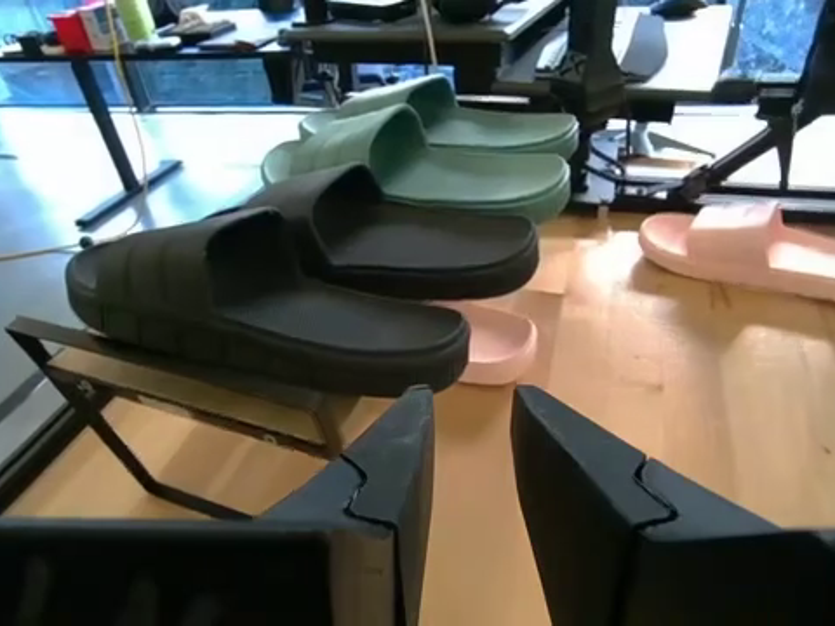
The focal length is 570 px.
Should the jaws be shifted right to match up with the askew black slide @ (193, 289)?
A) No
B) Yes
A
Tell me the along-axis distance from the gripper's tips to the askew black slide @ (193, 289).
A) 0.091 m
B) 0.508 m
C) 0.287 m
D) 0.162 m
D
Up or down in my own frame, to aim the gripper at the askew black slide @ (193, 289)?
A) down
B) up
A
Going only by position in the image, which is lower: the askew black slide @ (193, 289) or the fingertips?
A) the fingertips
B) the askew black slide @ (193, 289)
A
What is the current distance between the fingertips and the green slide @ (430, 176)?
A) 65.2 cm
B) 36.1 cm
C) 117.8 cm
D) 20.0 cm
B
